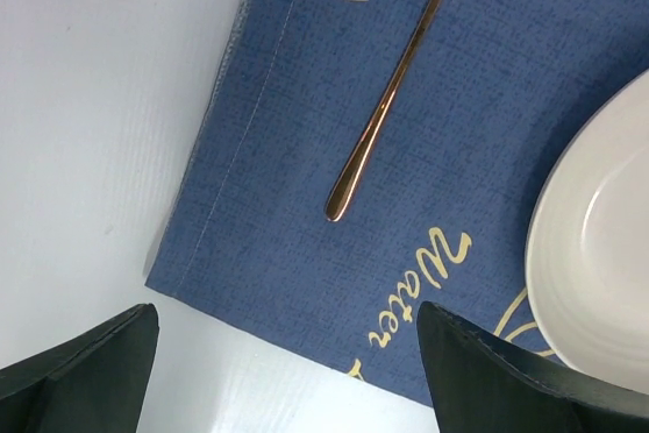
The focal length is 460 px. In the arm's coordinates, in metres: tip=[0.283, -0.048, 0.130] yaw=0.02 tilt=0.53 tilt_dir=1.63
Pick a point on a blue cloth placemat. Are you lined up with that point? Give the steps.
Blue cloth placemat: at (521, 57)
Going straight down, the gripper lands at: (292, 222)
Gap right in the picture ≈ 0.112 m
Gap up in the picture ≈ 0.086 m
Picture right, in the arm's axes = (cos(yaw), sin(yaw)) = (cos(0.02), sin(0.02)) = (1.000, 0.020)
Picture up, in the arm's axes = (-sin(yaw), cos(yaw)) = (-0.020, 1.000)
Move = gap right × picture right + gap up × picture up = 0.112 × (1.000, 0.020) + 0.086 × (-0.020, 1.000) = (0.110, 0.088) m
Target = tip + move = (0.283, -0.048) + (0.110, 0.088) = (0.393, 0.040) m
Length of the move = √(0.110² + 0.088²) = 0.141 m
Lined up (within 0.02 m)? 0.141 ≥ 0.02, so no
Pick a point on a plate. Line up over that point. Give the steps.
Plate: at (587, 238)
Going straight down, the gripper lands at: (292, 222)
Gap right in the picture ≈ 0.163 m
Gap up in the picture ≈ -0.006 m
Picture right, in the arm's axes = (cos(yaw), sin(yaw)) = (cos(0.02), sin(0.02)) = (1.000, 0.020)
Picture up, in the arm's axes = (-sin(yaw), cos(yaw)) = (-0.020, 1.000)
Move = gap right × picture right + gap up × picture up = 0.163 × (1.000, 0.020) + (-0.006) × (-0.020, 1.000) = (0.163, -0.003) m
Target = tip + move = (0.283, -0.048) + (0.163, -0.003) = (0.446, -0.051) m
Length of the move = √(0.163² + (-0.003)²) = 0.163 m
Already lined up (within 0.02 m)? 0.163 ≥ 0.02, so no
